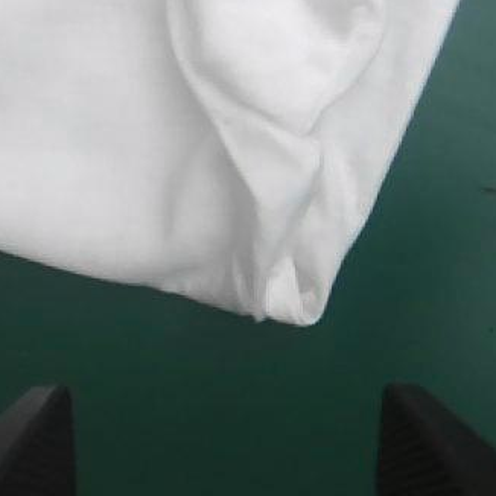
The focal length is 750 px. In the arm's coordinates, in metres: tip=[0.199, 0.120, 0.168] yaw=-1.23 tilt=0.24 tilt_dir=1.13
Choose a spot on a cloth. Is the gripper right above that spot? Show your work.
Cloth: pixel (163, 101)
Spot straight below the gripper: (268, 305)
Gap right in the image ≈ -0.030 m
Gap up in the image ≈ 0.053 m
Image right, in the arm's axes = (cos(yaw), sin(yaw)) = (cos(-1.23), sin(-1.23)) = (0.334, -0.942)
Image up, in the arm's axes = (-sin(yaw), cos(yaw)) = (0.942, 0.334)
Move = gap right × image right + gap up × image up = -0.030 × (0.334, -0.942) + 0.053 × (0.942, 0.334) = (0.040, 0.046) m
Goal = tip + move = (0.199, 0.120) + (0.040, 0.046) = (0.239, 0.166) m
Distance to move = √(0.040² + 0.046²) = 0.061 m
Lined up (within 0.02 m)? 0.061 ≥ 0.02, so no
